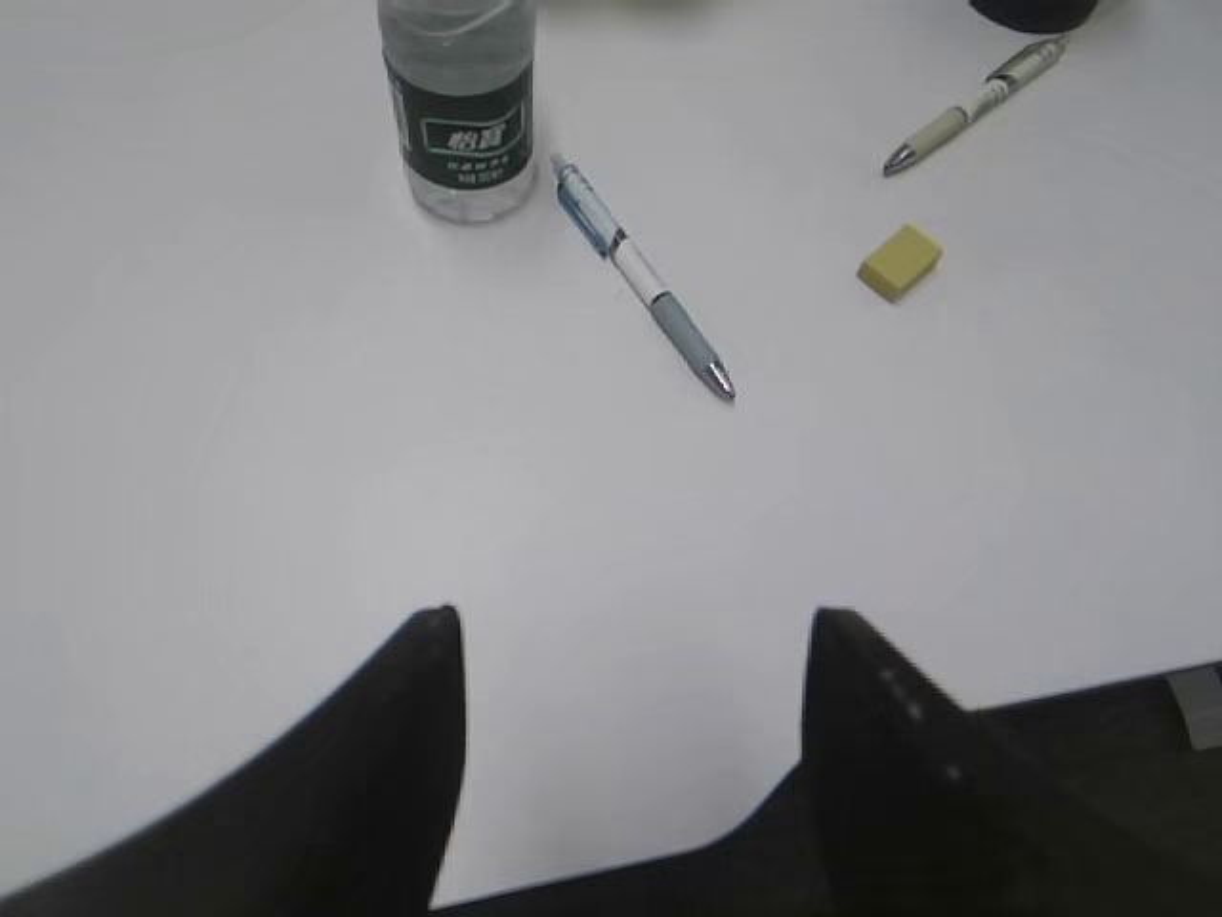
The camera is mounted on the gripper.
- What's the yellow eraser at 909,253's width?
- 2.2 centimeters
